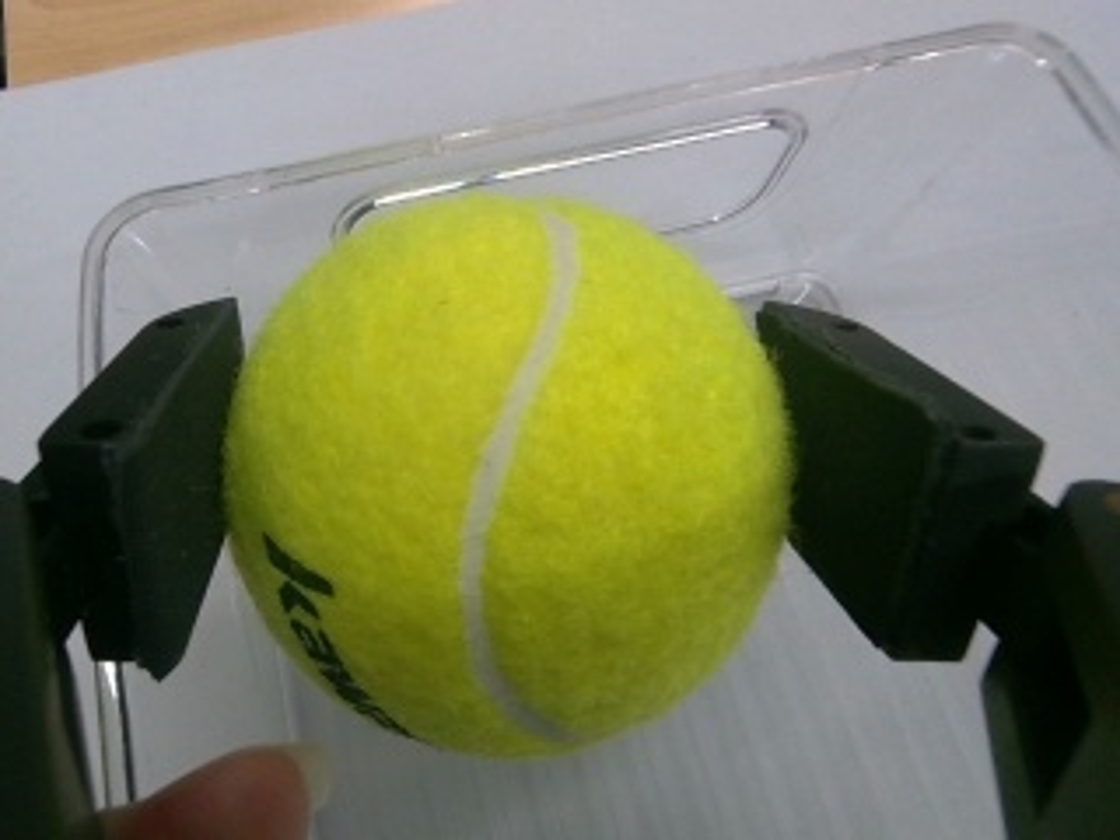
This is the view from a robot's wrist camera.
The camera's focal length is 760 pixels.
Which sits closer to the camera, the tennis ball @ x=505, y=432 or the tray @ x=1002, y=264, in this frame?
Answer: tennis ball
